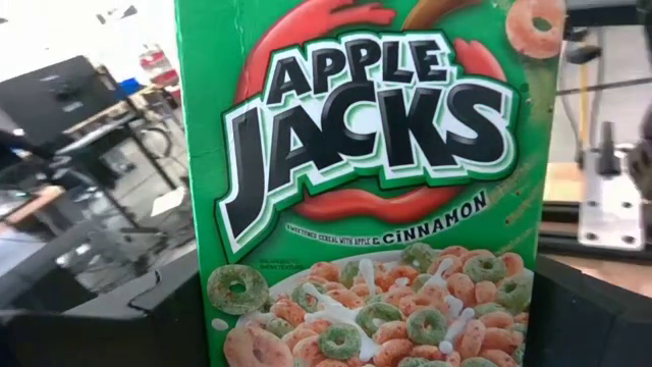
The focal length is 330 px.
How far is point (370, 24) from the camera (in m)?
0.067
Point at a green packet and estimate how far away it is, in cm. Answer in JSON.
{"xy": [368, 106], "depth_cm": 6.9}
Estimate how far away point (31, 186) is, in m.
2.323
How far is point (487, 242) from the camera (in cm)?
7.0
